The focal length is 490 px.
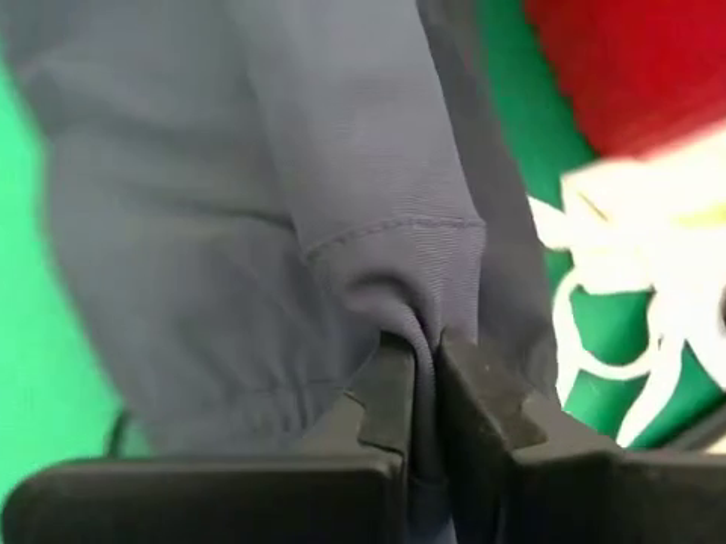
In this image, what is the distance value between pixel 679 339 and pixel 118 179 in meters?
0.408

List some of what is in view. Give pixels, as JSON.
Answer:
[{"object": "garment", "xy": [410, 309]}]

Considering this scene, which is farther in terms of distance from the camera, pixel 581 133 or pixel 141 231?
pixel 581 133

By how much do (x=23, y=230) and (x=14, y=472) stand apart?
127 mm

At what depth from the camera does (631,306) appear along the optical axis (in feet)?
1.227

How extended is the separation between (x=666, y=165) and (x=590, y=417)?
0.700 ft

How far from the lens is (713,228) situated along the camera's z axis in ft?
1.280

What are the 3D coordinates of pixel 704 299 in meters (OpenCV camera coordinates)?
(0.277, 0.023, 0.384)

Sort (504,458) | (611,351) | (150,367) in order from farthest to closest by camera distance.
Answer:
(611,351) → (150,367) → (504,458)

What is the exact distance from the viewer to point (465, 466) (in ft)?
0.270

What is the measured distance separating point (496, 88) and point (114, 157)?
27.1cm

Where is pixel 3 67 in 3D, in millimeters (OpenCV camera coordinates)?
(-202, -116, 281)

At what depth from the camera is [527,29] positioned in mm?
386

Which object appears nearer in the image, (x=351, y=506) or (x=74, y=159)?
(x=351, y=506)

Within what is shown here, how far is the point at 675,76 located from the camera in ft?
0.988

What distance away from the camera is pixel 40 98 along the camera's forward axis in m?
0.269

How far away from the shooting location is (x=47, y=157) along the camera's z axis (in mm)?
269

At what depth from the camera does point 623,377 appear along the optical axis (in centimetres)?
36.0
